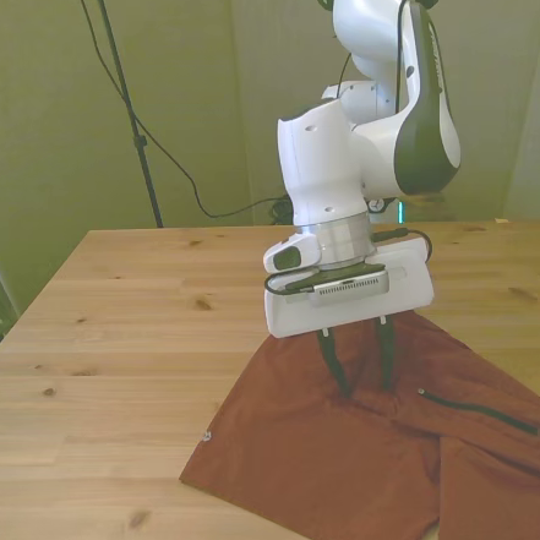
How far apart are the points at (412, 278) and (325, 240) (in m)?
0.116
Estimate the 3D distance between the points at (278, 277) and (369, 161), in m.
0.171
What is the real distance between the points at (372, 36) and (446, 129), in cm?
18.5
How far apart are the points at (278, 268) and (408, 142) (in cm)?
19.9
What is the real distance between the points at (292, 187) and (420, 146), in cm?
14.6
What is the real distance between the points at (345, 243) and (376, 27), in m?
0.295
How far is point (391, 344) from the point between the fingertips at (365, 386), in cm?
6.7
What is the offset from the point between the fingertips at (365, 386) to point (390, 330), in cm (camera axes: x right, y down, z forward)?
2.6, -7.4, -2.6
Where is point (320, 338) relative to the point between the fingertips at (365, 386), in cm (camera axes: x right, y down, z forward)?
-5.8, -6.4, -2.4
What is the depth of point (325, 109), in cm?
50.3
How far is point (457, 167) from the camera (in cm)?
54.3
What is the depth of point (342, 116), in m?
0.516
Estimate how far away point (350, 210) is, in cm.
51.9
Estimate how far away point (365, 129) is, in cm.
57.0
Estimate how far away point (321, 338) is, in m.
0.574
